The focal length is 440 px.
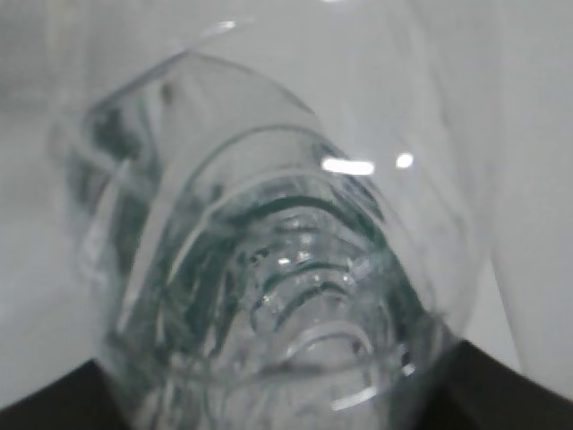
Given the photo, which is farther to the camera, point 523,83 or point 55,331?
point 523,83

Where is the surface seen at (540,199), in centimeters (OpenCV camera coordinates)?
(23.8, 0.0, 41.9)

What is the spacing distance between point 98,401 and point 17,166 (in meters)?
0.15

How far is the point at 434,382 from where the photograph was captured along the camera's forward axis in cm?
7.4

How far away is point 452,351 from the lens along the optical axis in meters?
0.08

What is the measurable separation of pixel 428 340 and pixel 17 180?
0.575 feet

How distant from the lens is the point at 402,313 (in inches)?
3.77

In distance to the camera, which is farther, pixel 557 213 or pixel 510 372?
pixel 557 213

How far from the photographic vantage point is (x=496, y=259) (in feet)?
1.54

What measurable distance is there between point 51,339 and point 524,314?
451 mm

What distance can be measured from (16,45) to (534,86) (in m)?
0.39

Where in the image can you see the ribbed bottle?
(269,269)

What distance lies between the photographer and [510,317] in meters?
0.48

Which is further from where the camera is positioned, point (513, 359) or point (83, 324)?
point (513, 359)

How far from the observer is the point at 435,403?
0.07 metres

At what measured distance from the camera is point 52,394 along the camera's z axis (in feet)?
0.22

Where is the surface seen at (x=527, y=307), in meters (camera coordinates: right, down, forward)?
(0.249, 0.113, 0.461)

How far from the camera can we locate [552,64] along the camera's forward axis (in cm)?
37.5
